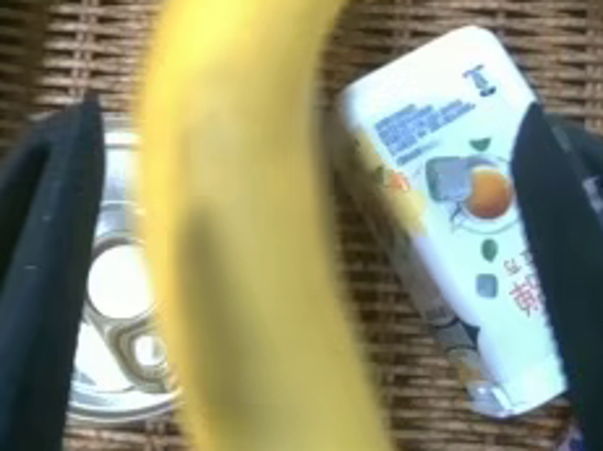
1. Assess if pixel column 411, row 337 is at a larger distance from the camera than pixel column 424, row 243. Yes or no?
yes
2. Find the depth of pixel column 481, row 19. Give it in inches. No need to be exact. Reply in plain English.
Maybe 10 inches.
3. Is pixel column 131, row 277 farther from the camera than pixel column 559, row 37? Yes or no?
no
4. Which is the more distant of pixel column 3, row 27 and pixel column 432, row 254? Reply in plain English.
Pixel column 3, row 27 is the farther one.
